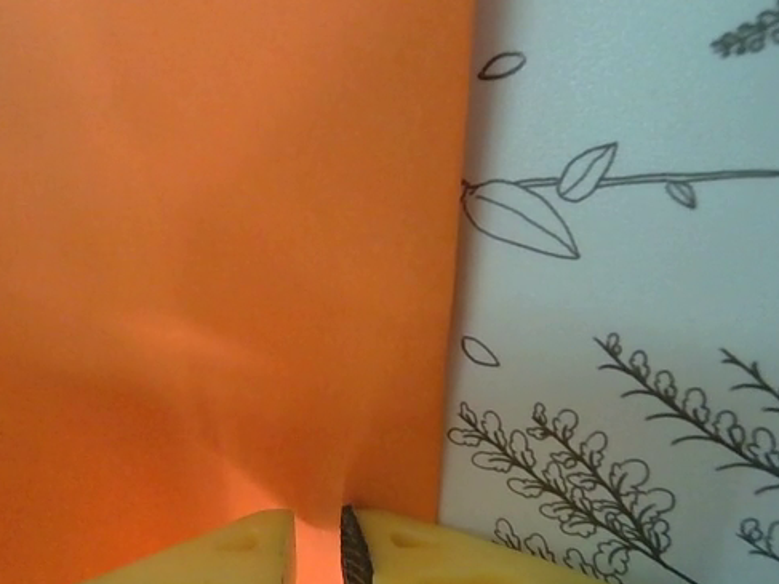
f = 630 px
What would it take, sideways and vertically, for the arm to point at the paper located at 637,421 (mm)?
Go 30 millimeters to the right and 34 millimeters up.

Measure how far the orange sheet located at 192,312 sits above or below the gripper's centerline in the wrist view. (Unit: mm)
29 millimeters up relative to the gripper axis.

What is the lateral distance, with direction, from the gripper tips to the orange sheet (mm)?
Probably 20 millimeters to the left.

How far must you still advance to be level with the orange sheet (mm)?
About 16 millimeters along the axis.

